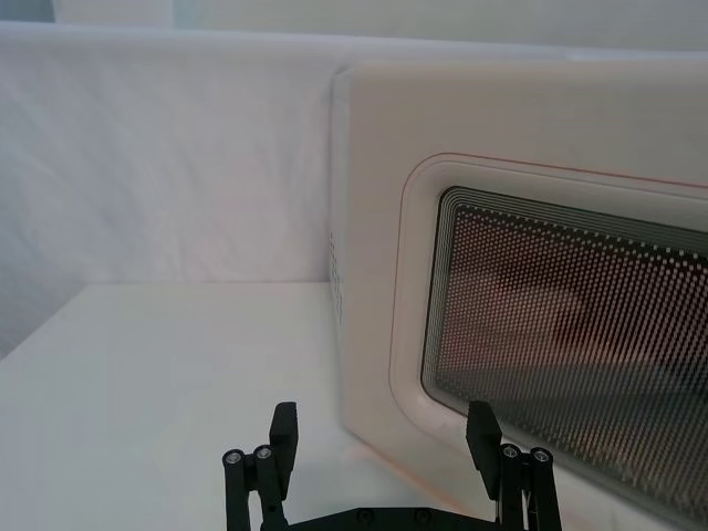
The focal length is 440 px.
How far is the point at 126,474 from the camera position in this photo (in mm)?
294

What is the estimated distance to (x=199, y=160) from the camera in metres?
0.51

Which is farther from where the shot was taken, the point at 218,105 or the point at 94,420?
the point at 218,105

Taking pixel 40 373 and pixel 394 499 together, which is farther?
pixel 40 373

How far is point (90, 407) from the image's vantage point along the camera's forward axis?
0.35 metres

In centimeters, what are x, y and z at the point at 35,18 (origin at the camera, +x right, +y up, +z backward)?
(-40.6, 31.3, -54.9)

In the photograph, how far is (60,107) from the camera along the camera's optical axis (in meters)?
0.47

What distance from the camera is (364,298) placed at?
260 mm

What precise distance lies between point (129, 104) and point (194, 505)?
0.41 m

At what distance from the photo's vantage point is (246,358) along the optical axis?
1.377 ft

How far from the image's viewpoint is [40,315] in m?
0.55

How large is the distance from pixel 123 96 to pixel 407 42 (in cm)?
31.8

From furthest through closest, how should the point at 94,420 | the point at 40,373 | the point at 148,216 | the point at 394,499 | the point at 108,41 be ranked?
the point at 148,216 > the point at 108,41 > the point at 40,373 > the point at 94,420 > the point at 394,499

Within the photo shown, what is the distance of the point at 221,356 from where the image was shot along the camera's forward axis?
42.1 centimetres

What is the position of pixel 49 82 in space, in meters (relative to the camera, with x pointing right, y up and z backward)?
(-0.323, 0.192, -0.454)

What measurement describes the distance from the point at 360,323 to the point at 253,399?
155 mm

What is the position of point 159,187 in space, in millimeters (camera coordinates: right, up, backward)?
(-232, 92, -512)

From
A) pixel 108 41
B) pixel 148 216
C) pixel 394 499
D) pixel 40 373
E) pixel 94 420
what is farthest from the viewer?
pixel 148 216

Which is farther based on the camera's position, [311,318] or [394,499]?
[311,318]

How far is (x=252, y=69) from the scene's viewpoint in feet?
1.55

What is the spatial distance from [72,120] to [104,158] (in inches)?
1.91

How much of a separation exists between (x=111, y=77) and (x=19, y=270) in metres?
0.26

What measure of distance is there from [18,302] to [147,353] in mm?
260
